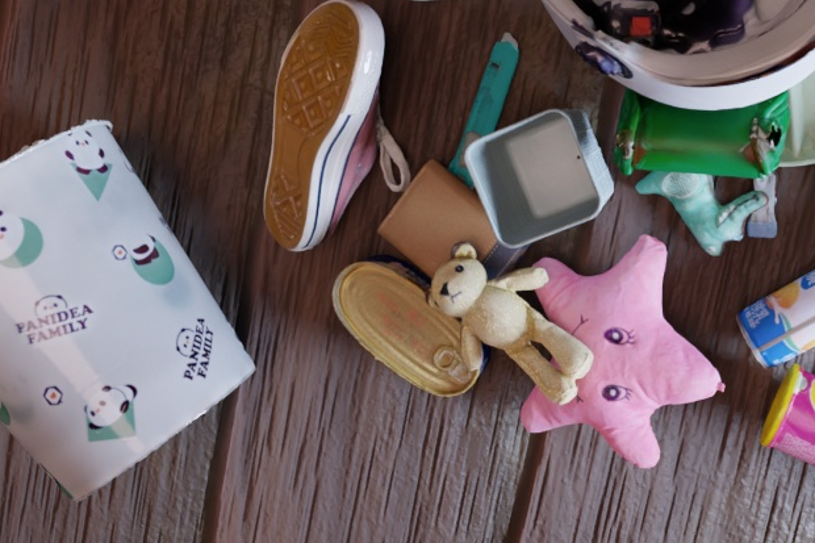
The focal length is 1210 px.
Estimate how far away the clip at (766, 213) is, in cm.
98.8
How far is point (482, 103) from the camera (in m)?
1.03
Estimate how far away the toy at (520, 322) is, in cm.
97.5
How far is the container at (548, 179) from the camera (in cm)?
97.6
